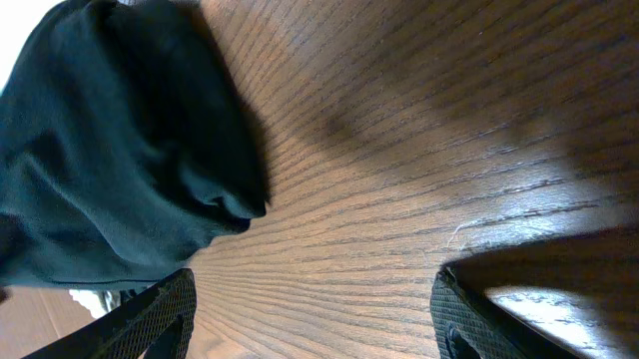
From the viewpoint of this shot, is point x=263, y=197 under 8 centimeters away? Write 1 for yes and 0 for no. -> 0
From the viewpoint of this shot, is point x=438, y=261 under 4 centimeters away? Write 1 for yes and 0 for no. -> 0
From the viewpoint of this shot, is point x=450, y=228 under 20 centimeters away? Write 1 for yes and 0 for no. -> 1
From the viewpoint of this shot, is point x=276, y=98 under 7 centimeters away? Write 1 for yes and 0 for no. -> 0
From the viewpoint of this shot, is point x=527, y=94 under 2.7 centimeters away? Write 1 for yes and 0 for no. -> 0
